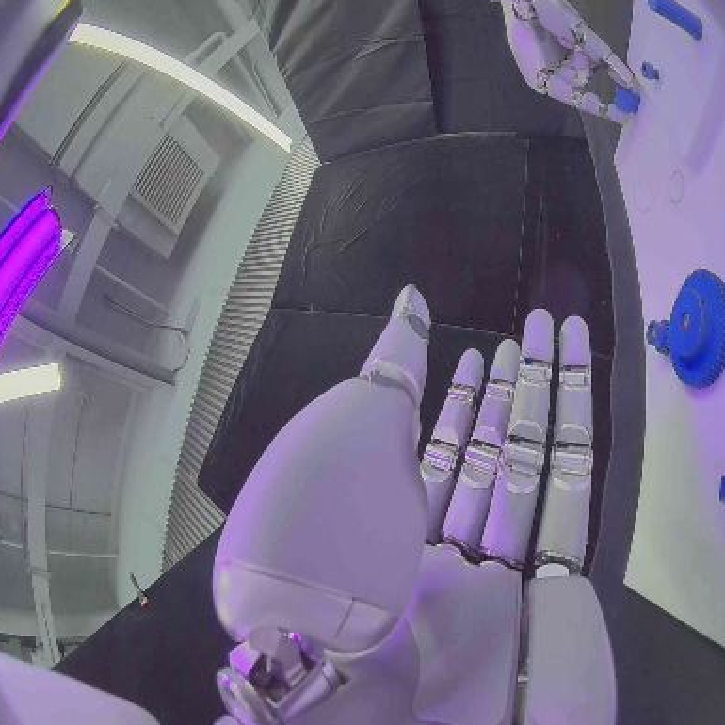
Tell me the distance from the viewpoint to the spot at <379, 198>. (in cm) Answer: roughly 101.0 cm
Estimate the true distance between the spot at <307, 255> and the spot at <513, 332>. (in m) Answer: roughly 0.875 m
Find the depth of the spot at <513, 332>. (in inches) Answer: roughly 24.8 in
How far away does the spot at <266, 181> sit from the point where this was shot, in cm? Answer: roughly 163.5 cm
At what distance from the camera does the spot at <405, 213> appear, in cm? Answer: roughly 92.4 cm
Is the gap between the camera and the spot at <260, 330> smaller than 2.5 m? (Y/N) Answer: Y
